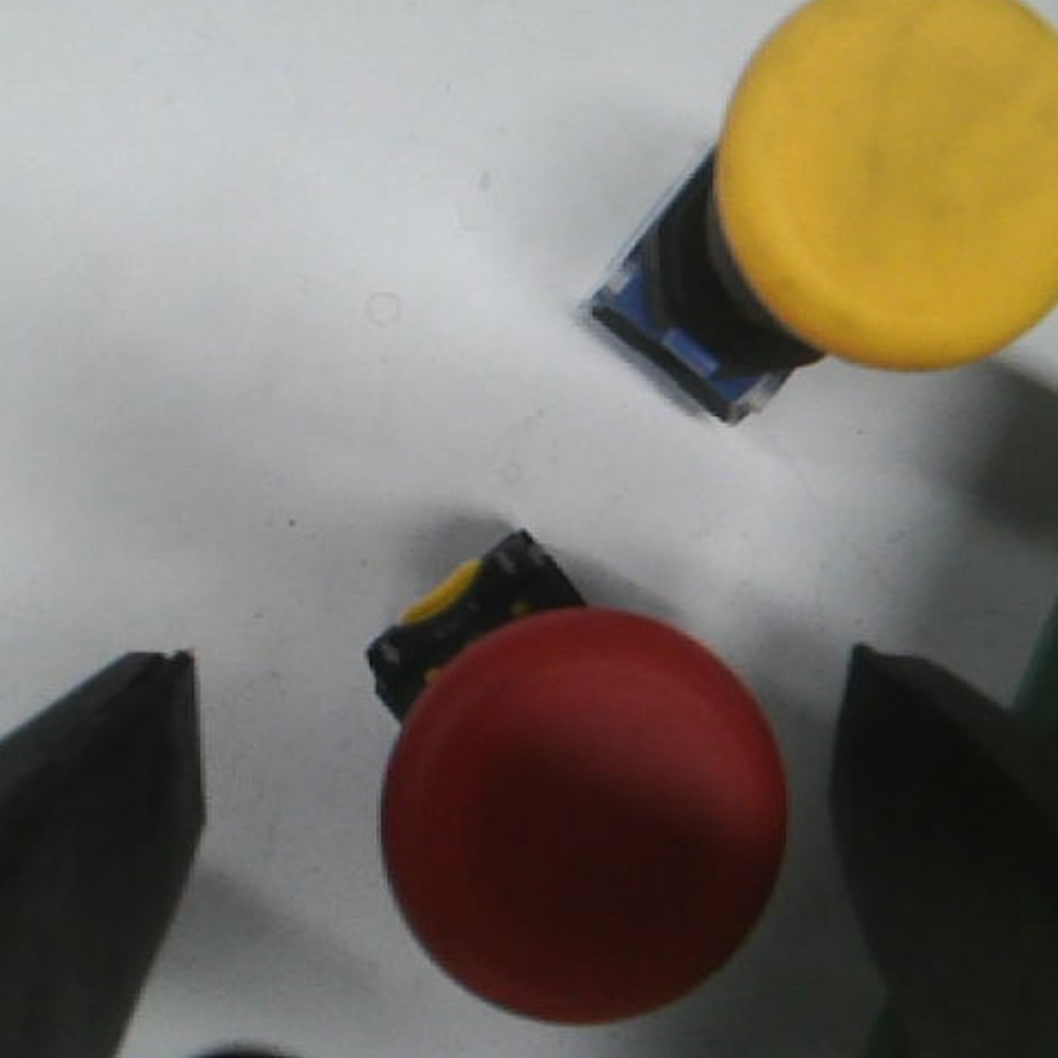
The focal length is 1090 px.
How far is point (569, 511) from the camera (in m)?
0.177
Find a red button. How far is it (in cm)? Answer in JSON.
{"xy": [582, 796], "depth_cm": 10.1}
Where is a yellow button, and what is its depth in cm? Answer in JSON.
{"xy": [909, 177], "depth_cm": 10.6}
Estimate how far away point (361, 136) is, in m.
0.173
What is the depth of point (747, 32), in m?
0.179
